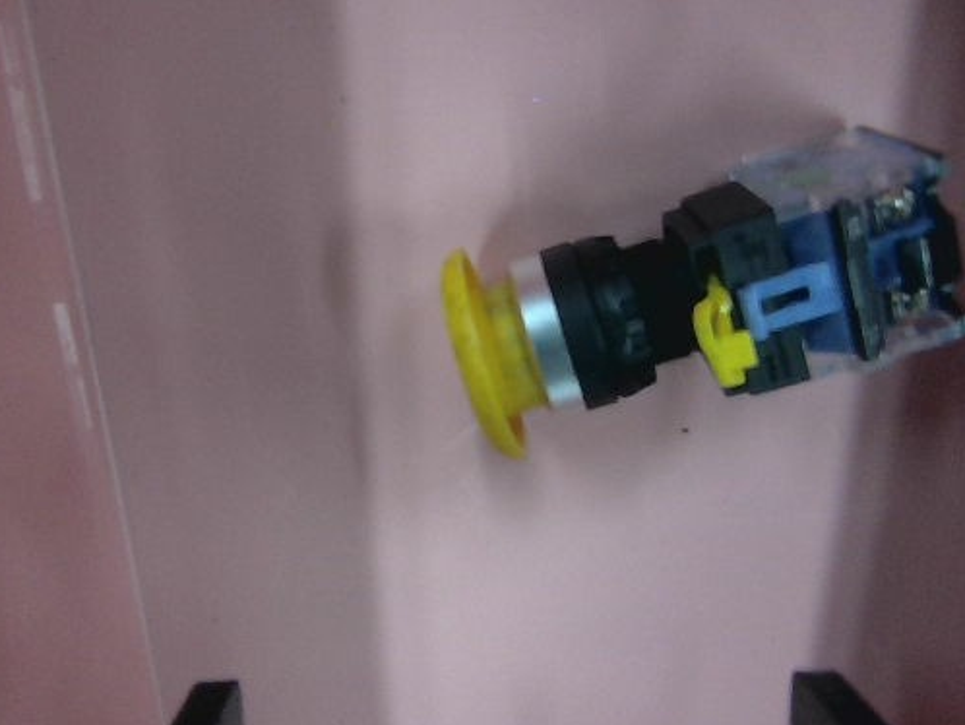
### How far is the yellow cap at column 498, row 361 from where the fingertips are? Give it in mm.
61mm.

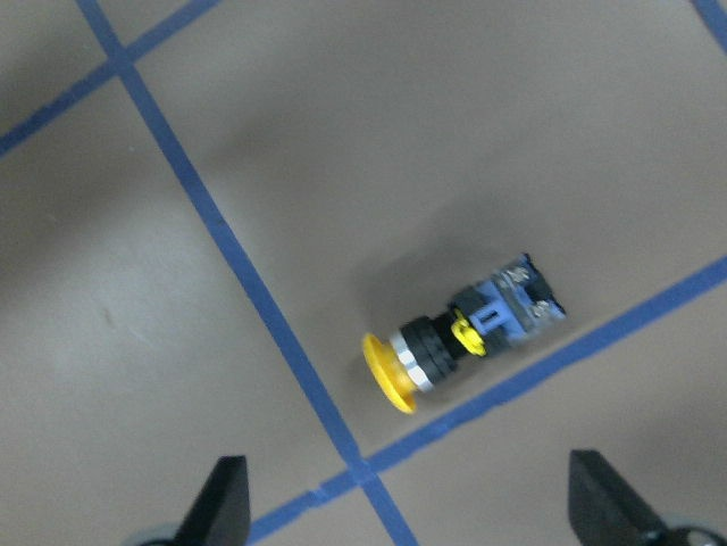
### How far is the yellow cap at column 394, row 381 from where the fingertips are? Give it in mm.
98mm.

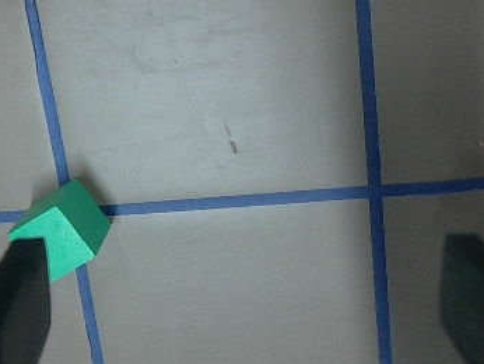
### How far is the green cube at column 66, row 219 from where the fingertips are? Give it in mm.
332mm.

